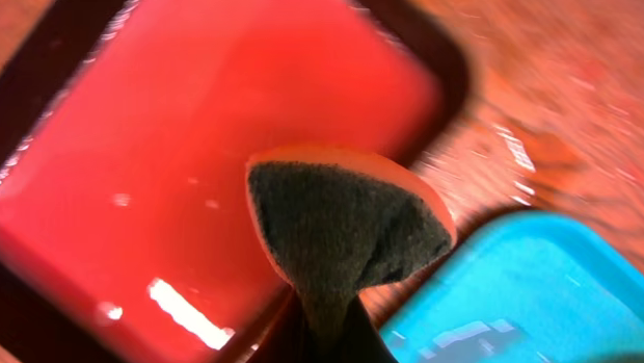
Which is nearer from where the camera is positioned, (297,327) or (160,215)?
(297,327)

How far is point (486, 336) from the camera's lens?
0.207 metres

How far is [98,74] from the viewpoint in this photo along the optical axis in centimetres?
19.7

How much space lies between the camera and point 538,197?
201 mm

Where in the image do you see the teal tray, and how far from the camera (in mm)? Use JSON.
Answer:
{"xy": [538, 295], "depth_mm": 203}

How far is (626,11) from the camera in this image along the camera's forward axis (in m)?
0.190

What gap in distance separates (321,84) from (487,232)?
12.9cm

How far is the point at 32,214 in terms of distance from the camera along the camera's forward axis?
0.206m

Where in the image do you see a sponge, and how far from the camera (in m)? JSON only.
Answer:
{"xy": [342, 218], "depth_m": 0.077}

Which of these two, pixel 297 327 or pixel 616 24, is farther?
pixel 616 24

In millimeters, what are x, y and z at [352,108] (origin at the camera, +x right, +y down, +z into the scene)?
(18, -42, 194)

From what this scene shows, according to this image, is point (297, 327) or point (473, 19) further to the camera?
point (473, 19)

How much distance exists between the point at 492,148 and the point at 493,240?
0.179 feet

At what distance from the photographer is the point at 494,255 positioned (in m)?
0.202

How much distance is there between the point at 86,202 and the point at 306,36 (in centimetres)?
16.6

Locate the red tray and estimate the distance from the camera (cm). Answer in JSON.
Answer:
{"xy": [196, 150], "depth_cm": 20.0}

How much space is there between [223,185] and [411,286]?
0.131m

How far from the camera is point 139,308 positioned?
0.210 m

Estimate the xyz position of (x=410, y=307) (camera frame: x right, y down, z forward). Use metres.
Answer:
(0.055, 0.077, 0.207)

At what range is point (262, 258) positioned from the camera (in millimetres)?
205
